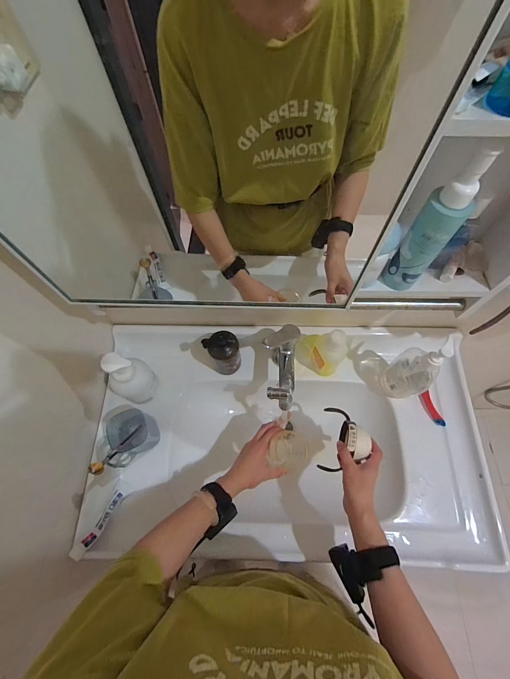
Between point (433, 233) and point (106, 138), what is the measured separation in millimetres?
710

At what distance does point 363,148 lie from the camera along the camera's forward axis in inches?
23.93

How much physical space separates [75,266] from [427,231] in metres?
0.59

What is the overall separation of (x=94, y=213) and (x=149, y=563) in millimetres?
644

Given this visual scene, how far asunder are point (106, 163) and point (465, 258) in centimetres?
73.4

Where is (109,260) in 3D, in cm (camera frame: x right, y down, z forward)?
(-33.8, -18.4, 68.4)

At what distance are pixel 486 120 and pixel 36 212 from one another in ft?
1.89

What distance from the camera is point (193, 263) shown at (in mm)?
866

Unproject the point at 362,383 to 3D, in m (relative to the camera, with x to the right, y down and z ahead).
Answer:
(0.254, 0.103, 0.694)

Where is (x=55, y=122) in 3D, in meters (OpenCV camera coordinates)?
(-0.342, -0.374, 0.504)

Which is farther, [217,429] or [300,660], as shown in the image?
[217,429]

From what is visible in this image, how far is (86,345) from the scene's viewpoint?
1.958 feet

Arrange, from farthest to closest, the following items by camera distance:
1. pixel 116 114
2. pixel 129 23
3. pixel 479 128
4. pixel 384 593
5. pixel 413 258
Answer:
pixel 129 23
pixel 116 114
pixel 384 593
pixel 413 258
pixel 479 128

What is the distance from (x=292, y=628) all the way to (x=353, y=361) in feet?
1.66

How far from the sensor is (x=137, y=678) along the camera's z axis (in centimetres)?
23.0

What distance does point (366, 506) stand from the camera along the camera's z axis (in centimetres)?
46.6

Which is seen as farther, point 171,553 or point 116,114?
point 116,114

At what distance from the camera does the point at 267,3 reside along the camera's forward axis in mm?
428

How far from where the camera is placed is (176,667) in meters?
0.25

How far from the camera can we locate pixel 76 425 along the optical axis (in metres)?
0.57

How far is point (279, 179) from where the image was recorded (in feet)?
2.09

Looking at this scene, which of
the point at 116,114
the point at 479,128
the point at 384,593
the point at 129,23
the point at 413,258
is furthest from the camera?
the point at 129,23
